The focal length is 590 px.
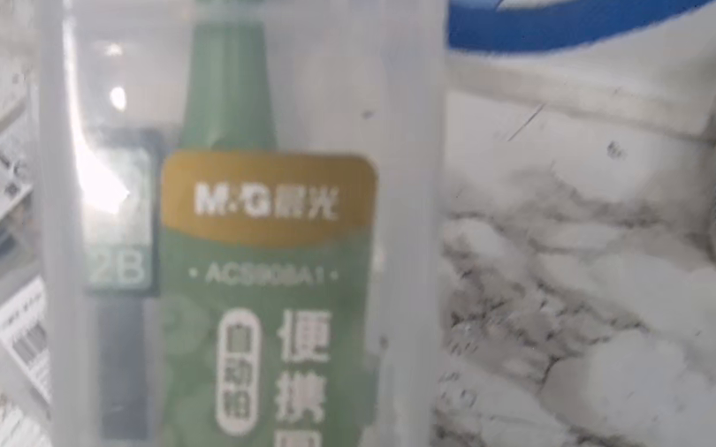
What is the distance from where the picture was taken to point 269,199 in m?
0.06

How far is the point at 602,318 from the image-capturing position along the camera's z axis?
0.895 ft

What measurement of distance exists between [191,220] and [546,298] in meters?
0.23

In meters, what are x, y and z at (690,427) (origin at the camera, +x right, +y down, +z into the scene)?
(0.128, 0.078, 0.266)

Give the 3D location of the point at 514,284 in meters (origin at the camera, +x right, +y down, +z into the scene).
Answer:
(0.061, 0.025, 0.268)

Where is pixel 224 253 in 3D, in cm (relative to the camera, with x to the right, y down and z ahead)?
(-1.3, 0.3, 5.8)

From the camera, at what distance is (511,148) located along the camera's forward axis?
0.954 feet

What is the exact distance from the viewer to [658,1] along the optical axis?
20.3cm

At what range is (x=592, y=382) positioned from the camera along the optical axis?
26.1 centimetres

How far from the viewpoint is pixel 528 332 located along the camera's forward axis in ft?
0.86

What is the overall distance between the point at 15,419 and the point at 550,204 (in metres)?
0.24

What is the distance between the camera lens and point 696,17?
0.27m

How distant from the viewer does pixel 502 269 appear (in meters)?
0.27

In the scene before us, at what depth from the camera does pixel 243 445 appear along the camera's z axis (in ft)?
0.20
